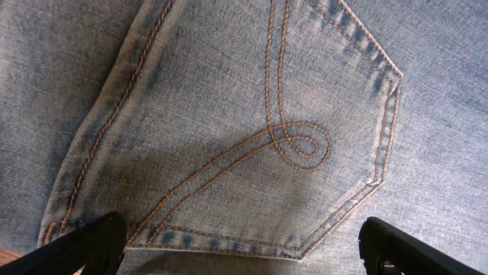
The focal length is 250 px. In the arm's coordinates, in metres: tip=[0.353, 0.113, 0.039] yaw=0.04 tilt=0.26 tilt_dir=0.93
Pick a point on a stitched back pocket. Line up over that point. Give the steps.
Stitched back pocket: pixel (252, 145)
Spot straight below the gripper: (234, 197)
Gap right in the picture: about 0.008 m
Gap up in the picture: about 0.025 m
Picture right, in the arm's axes = (cos(yaw), sin(yaw)) = (cos(0.04), sin(0.04)) = (0.999, 0.040)
Picture up, in the arm's axes = (-sin(yaw), cos(yaw)) = (-0.040, 0.999)
Move = gap right * picture right + gap up * picture up = 0.008 * (0.999, 0.040) + 0.025 * (-0.040, 0.999) = (0.007, 0.025) m
New position = tip + move = (0.353, 0.113) + (0.007, 0.025) = (0.360, 0.138) m
Length of the move = sqrt(0.007^2 + 0.025^2) = 0.026 m
Lined up to begin with (within 0.02 m)? 0.026 >= 0.02, so no
